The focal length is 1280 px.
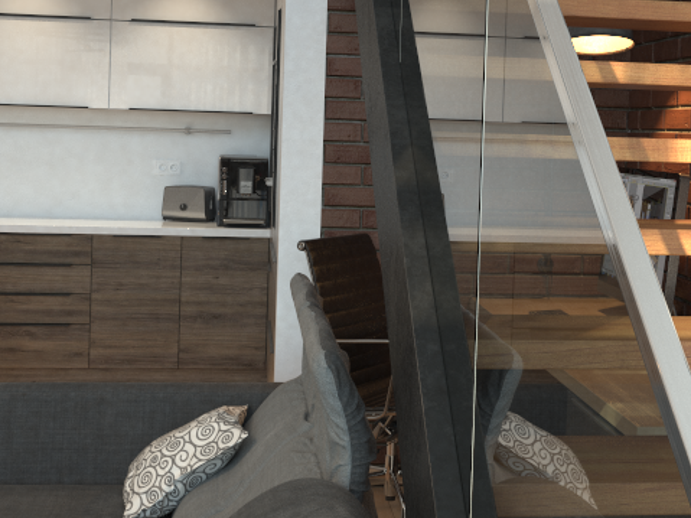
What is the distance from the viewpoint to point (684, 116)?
432 centimetres

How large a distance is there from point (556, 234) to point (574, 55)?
0.19 metres

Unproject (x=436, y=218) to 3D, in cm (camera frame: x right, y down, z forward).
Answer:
(16, -7, 221)

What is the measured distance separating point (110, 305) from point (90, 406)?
3136 mm

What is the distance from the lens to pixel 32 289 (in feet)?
21.9

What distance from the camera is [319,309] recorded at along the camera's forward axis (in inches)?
114

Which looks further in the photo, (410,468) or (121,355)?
(121,355)

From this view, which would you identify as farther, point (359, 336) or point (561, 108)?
point (359, 336)

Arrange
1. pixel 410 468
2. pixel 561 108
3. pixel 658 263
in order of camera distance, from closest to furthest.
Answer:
pixel 561 108 → pixel 410 468 → pixel 658 263

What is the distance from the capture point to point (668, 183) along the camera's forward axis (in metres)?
4.03

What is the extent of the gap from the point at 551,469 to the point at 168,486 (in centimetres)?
206

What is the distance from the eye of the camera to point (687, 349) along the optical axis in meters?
2.19

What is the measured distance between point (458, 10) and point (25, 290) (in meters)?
5.04

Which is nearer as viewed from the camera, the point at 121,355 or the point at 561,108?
the point at 561,108

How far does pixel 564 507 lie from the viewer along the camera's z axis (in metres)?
1.29

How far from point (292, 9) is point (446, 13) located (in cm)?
279

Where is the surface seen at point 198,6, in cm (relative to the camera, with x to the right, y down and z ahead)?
(-79, -135, 685)

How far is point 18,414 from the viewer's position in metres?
3.62

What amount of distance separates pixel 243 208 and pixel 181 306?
1.98 feet

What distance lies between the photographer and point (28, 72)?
6.83 meters

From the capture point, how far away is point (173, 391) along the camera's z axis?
365 centimetres

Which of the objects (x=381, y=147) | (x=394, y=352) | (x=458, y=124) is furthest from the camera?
(x=381, y=147)

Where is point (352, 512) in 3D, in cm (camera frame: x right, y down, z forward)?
(1, 43, 220)
